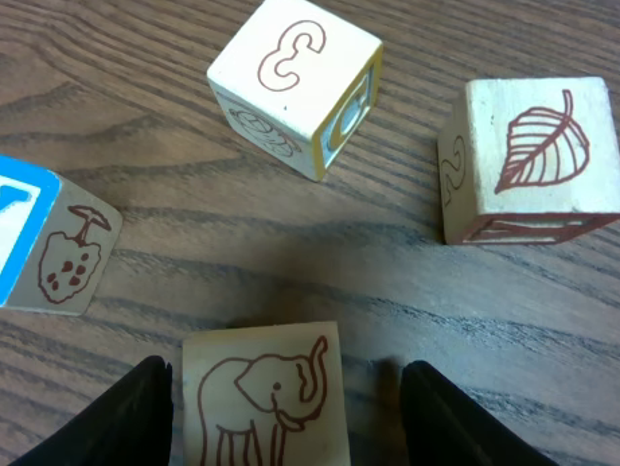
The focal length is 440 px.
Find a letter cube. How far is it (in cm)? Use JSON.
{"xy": [10, 241], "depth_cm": 9.2}
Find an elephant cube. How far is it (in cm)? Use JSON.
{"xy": [264, 373], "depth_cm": 8.1}
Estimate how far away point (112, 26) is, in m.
0.143
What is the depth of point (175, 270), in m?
0.119
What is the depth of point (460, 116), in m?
0.098
